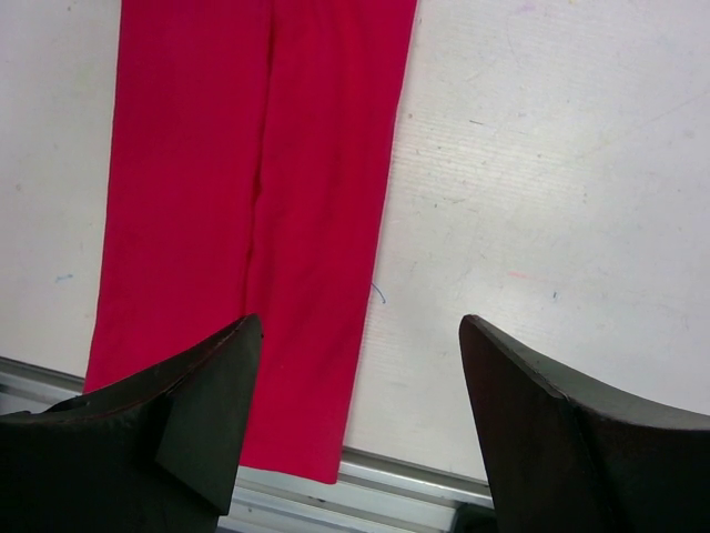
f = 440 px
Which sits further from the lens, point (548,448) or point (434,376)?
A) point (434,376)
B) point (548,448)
A) point (434,376)
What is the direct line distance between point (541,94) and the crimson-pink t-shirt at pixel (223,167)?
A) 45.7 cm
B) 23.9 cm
B) 23.9 cm
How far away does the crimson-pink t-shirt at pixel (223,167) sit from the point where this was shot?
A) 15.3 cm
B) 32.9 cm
B) 32.9 cm
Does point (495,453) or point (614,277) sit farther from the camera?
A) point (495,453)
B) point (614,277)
B) point (614,277)
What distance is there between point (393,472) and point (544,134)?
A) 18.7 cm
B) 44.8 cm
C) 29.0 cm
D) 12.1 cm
C) 29.0 cm
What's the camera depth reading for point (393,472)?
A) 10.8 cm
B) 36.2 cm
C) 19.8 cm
B) 36.2 cm
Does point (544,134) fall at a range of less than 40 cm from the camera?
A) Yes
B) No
A) Yes
